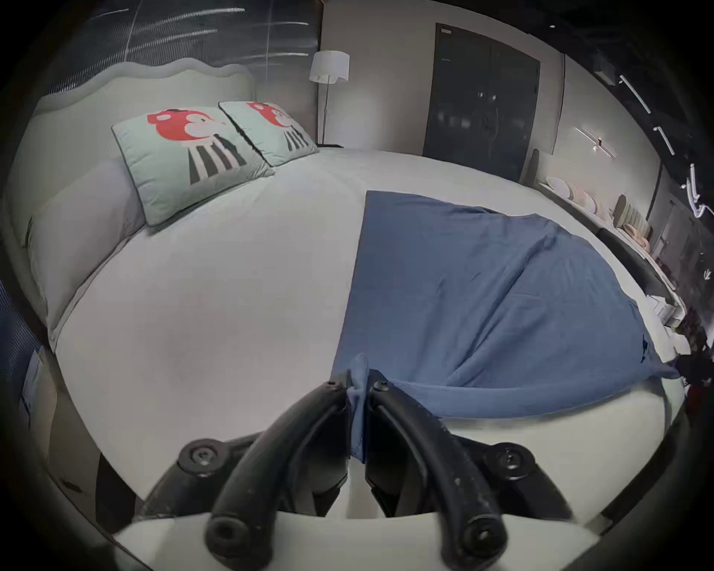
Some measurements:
The point at (364,257) has a depth from the camera of 25 centimeters.
The point at (464,236) has a depth from the camera of 28 centimeters.
The point at (308,122) lies at roughly 193 centimeters from the camera.
Seen from the camera, of the point at (522,167) and the point at (169,287) the further one is the point at (522,167).
Along the camera's viewing axis, the point at (374,202) is 37 centimeters out.
The point at (247,266) lies at roughly 24 centimeters from the camera.
The estimated distance from the point at (364,257) to the point at (308,122) is 255 centimeters.
